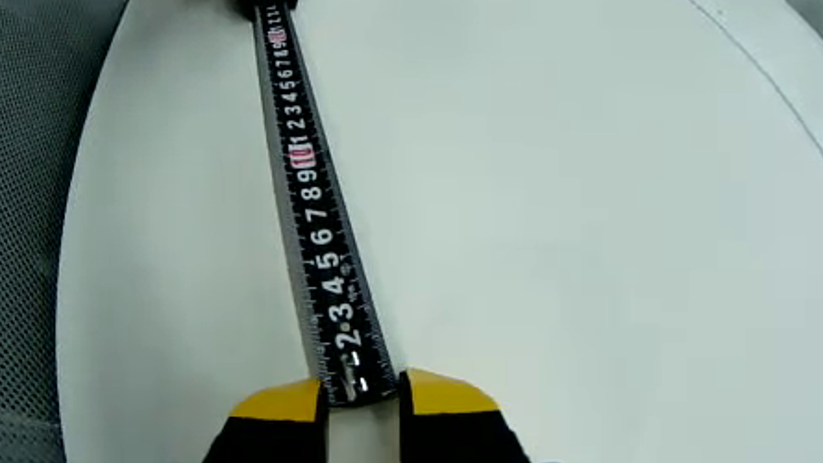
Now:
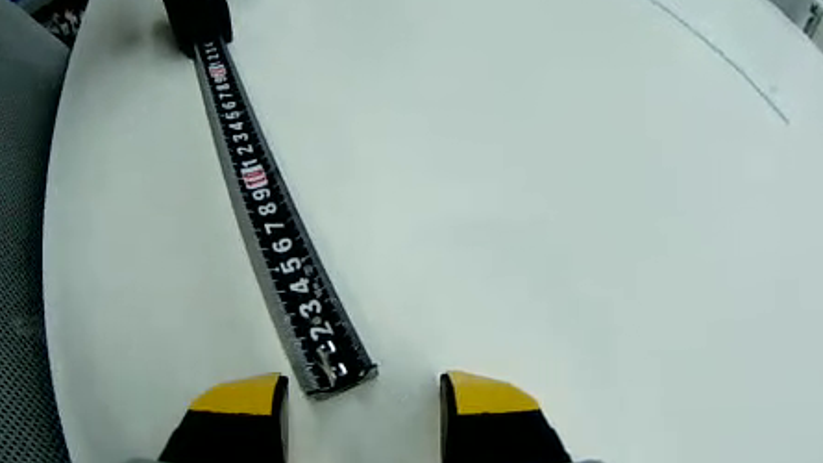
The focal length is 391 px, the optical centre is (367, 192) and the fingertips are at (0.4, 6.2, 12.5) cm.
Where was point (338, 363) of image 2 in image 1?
[360, 378]
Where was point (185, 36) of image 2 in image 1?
out of view
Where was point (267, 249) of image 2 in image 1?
[304, 237]
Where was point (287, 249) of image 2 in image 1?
[326, 241]
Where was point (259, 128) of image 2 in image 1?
[314, 103]
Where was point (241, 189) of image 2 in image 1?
[285, 167]
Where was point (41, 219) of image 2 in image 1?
[73, 162]
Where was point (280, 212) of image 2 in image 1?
[324, 199]
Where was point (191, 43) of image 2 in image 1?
[252, 5]
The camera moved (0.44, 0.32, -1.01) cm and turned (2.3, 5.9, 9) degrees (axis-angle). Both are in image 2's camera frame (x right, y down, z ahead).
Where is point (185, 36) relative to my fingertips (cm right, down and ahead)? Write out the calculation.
Same point in image 1: out of view, so can't triangulate
Depth by eye ≈ 24.5 cm
Right of the camera ≈ -13.2 cm
Down from the camera ≈ -11.3 cm
From the fingertips = (right, down, depth) − fingertips = (-13.2, -11.3, 24.5) − (0.4, 6.2, 12.5) = (-13.6, -17.5, 12.0) cm
Between the fingers? no
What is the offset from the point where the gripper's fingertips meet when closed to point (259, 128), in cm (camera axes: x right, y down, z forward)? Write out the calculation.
Same point in image 1: (314, 103)
Lens distortion: small
Corrected for the turn = (314, 103) rotated by (-2.3, -5.9, -9) degrees = (261, 130)
Shift in x = 261 − 259 = 2 px, too small to triangulate
Depth by eye ≈ 19.9 cm
Right of the camera ≈ -5.7 cm
Down from the camera ≈ -3.4 cm
From the fingertips = (right, down, depth) − fingertips = (-5.7, -3.4, 19.9) − (0.4, 6.2, 12.5) = (-6.1, -9.6, 7.4) cm
Between the fingers? no
